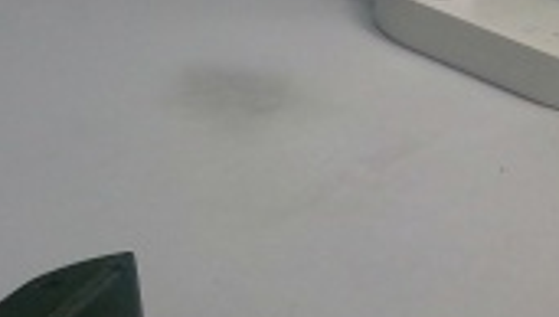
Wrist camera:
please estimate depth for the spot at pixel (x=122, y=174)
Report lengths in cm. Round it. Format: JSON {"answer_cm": 29}
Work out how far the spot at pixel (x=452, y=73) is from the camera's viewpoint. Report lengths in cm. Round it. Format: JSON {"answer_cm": 41}
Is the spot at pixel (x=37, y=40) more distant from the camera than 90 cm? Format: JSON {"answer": false}
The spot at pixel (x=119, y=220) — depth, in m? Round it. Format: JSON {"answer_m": 0.27}
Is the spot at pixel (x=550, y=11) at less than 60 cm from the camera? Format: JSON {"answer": true}
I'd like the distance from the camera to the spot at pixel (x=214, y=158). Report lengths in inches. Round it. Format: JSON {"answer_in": 12}
